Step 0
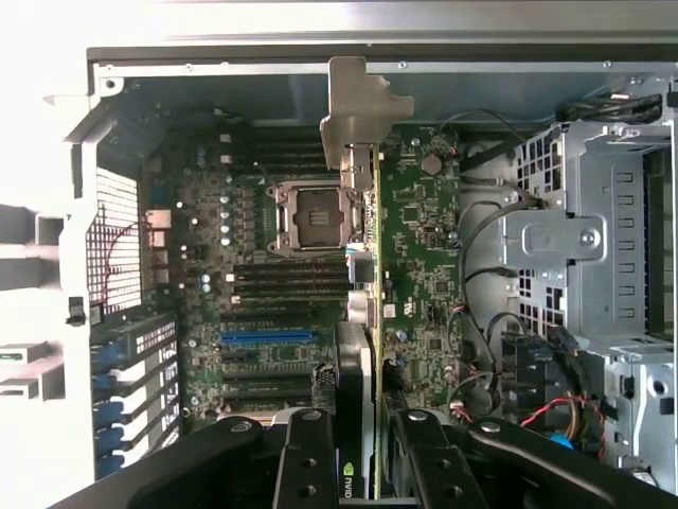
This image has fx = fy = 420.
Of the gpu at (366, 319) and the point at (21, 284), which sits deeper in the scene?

The point at (21, 284).

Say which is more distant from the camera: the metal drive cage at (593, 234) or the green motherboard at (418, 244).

The green motherboard.

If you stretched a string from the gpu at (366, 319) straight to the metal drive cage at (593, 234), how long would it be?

28.0 centimetres.

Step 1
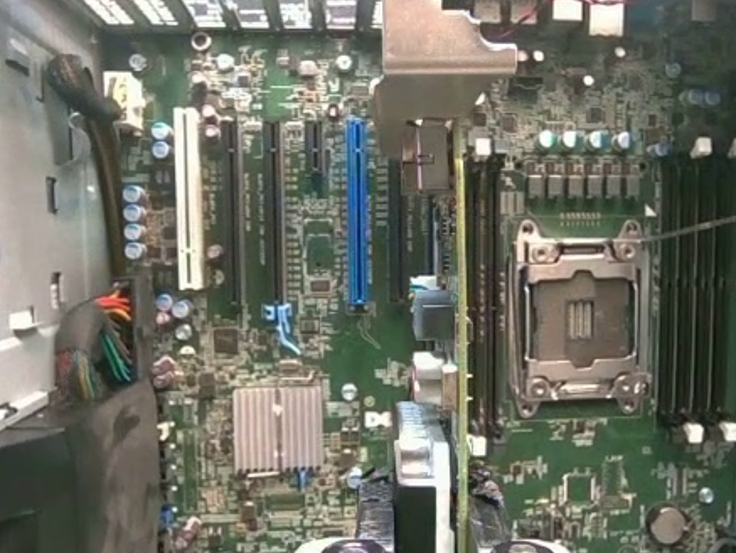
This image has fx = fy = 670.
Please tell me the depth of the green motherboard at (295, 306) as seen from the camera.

33.6 centimetres.

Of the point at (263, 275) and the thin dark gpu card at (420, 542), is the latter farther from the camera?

No.

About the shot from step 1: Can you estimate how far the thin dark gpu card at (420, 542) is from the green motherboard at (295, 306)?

21.9 centimetres.

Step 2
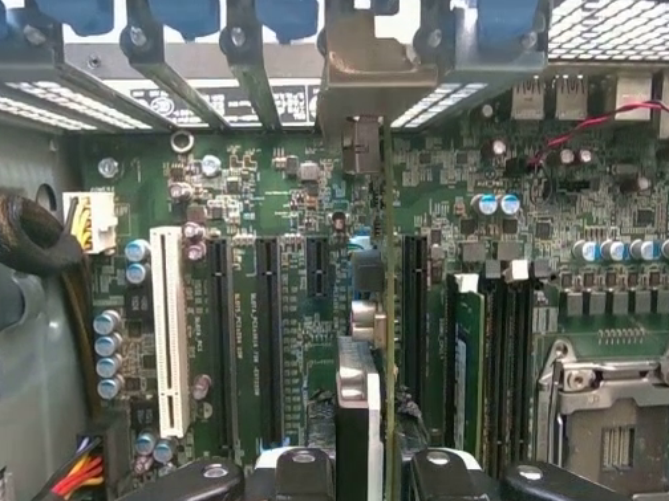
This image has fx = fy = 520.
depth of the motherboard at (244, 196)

21.9 centimetres.

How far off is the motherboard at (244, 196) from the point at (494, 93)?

11.5 centimetres.

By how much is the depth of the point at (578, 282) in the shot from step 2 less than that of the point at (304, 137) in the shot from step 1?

10.3 centimetres.

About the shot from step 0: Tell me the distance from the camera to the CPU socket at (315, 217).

41.5 centimetres.

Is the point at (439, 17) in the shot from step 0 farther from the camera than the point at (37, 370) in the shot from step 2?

Yes.

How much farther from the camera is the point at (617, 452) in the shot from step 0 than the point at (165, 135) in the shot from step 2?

13.3 centimetres.

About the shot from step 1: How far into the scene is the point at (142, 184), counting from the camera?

32.9 centimetres.

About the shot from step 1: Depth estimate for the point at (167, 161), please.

32.8 centimetres.

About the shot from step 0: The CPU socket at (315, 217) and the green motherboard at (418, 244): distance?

10.8 centimetres.

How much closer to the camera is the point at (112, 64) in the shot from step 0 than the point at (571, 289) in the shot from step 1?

7.6 centimetres.

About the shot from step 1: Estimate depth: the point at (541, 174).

33.8 centimetres.

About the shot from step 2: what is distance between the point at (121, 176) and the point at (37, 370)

8.2 centimetres.

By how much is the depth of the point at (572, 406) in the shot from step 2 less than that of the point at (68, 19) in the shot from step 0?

3.6 centimetres.

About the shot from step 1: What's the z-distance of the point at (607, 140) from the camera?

33.9 centimetres.

